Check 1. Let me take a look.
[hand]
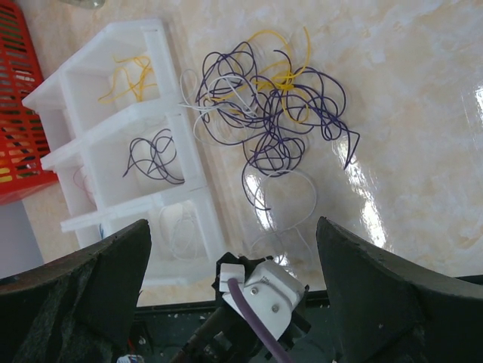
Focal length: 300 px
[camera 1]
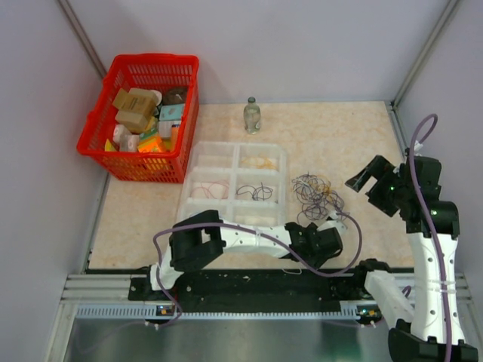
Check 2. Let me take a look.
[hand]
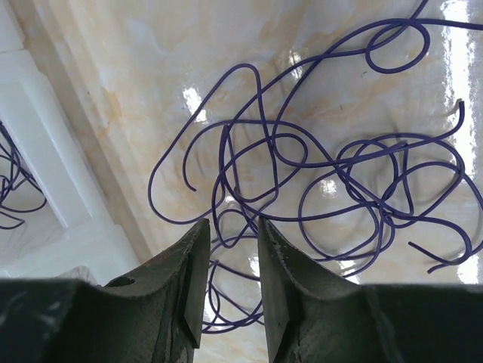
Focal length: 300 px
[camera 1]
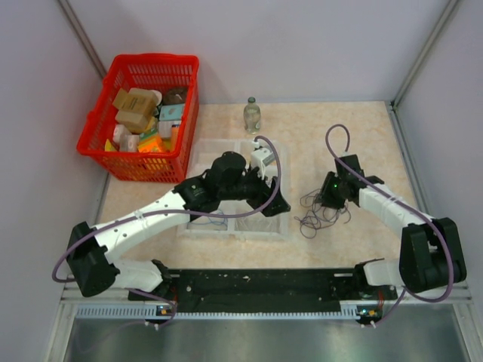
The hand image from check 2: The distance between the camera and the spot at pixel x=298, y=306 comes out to 5.7cm.
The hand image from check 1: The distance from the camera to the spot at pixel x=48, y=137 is 57.9cm.
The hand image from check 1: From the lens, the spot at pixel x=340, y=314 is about 11.5cm away.
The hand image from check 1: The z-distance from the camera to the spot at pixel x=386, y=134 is 31.3cm.
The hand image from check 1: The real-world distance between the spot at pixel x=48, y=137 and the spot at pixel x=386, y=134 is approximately 59.9cm.
